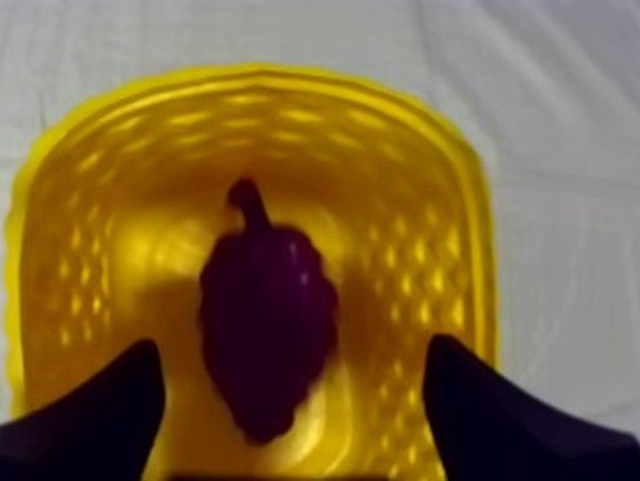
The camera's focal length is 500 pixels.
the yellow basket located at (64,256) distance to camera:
193 mm
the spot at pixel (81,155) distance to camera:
181 mm
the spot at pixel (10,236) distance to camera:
148 mm
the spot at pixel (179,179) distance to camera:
254 mm
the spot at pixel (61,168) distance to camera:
172 mm
